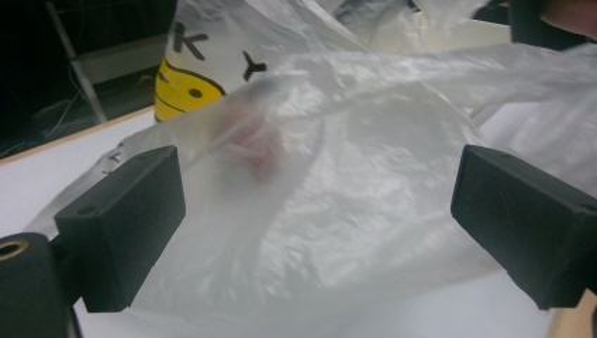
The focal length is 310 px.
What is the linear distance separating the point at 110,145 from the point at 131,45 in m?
1.43

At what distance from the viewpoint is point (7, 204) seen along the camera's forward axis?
0.31m

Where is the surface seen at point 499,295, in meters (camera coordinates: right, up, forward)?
(0.158, -0.099, 0.238)

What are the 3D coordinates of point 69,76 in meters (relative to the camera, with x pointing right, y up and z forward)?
(-1.166, 0.471, 1.543)

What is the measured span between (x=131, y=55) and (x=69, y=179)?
149.3cm

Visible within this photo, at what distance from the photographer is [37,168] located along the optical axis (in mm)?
355

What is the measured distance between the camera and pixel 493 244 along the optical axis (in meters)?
0.08

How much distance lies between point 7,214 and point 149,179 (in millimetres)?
337

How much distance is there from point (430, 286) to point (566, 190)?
0.663 feet

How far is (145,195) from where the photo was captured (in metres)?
0.08

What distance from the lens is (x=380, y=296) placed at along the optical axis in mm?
237

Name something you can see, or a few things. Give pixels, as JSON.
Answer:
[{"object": "bag", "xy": [338, 141]}]

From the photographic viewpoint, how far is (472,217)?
91mm

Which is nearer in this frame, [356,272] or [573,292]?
[573,292]

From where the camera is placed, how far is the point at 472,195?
0.09m

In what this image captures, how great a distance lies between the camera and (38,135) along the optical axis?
1.50 metres

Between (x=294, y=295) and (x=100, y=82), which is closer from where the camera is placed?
(x=294, y=295)

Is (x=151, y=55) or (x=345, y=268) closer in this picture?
(x=345, y=268)
